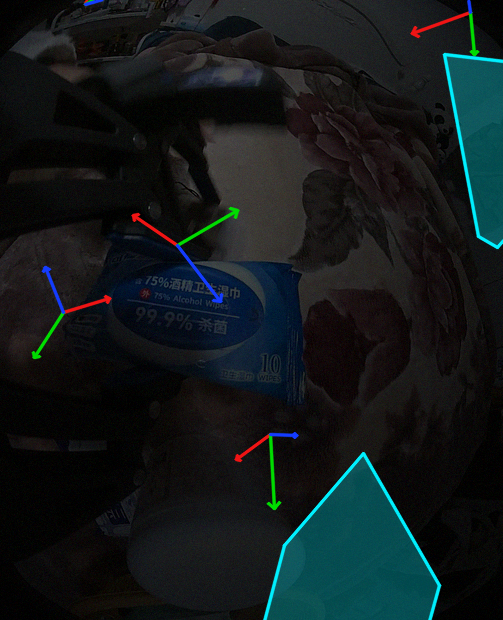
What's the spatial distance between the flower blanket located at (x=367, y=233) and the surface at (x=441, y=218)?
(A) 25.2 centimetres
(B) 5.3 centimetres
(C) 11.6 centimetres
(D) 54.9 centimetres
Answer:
D
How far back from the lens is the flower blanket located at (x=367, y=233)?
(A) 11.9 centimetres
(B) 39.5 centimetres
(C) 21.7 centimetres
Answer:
B
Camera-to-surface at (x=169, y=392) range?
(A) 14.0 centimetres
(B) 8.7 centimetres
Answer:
B
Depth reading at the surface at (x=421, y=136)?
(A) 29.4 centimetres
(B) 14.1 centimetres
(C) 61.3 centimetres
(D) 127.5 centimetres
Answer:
C
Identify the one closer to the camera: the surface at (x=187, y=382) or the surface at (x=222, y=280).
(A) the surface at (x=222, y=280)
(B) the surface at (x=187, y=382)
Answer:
A
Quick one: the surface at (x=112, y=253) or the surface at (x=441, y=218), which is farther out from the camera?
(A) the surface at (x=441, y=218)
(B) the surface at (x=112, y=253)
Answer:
A
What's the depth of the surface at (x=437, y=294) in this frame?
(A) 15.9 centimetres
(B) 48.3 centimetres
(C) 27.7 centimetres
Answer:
B
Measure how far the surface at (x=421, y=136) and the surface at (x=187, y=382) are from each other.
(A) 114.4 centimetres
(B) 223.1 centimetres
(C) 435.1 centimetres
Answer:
A
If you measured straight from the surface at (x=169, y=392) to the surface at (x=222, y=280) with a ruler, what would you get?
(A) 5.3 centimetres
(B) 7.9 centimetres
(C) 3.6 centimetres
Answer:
A
